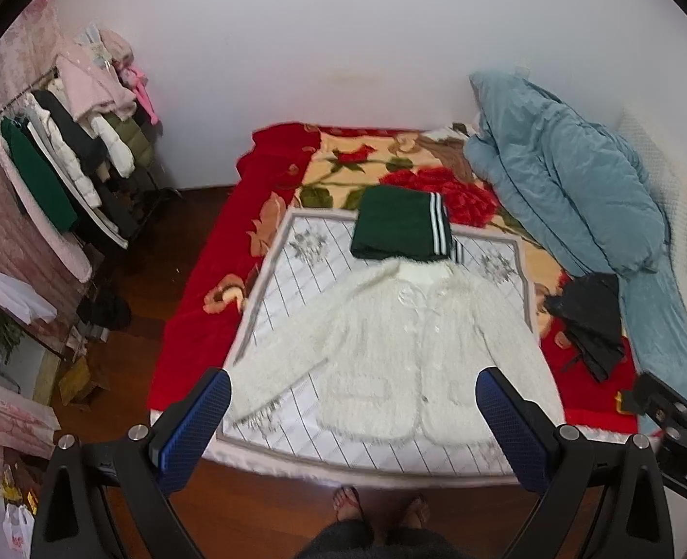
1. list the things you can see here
a white jacket, a folded dark green cloth item with white stripes, a quilted mat, a red floral blanket, a light blue comforter, some black fabric, a rack of clothes, a person's feet and gripper fingers.
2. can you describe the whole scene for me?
a white jacket is spread out on a quilted mat on top of a red floral blanket, with a folded dark green item just above it. a light blue comforter is bunched up on the right, and clothes hang on a rack to the left. someone's feet in sandals show at the bottom, between the gripper's fingers.
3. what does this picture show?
it's a view from above of a bedroom where a white fuzzy jacket is laid out on a bed, with two gripper fingers at the bottom of the frame.
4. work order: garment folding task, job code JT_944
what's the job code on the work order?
the job code is JT_944.
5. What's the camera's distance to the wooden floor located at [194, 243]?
161.2 cm
